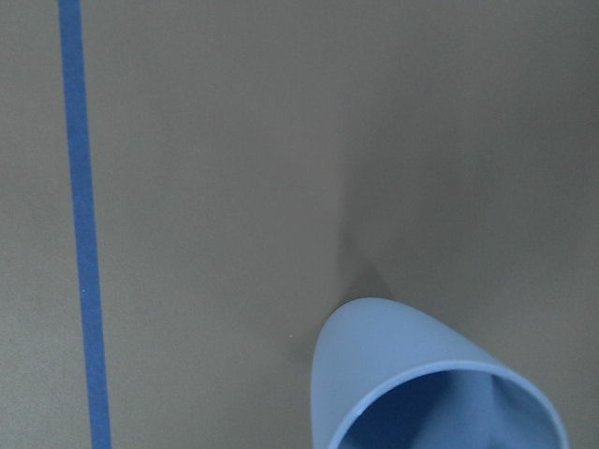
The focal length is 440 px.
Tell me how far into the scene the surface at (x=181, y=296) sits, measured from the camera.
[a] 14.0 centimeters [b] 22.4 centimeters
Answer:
[b]
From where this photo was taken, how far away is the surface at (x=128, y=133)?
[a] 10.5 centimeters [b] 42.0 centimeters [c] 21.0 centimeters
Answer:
[c]
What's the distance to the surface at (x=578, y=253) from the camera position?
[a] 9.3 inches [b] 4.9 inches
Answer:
[a]
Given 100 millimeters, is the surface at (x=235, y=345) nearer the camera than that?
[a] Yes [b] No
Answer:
[b]
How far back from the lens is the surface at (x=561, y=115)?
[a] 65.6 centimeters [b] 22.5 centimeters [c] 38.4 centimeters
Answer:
[b]
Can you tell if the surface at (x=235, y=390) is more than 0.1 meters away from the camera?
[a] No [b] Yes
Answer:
[b]
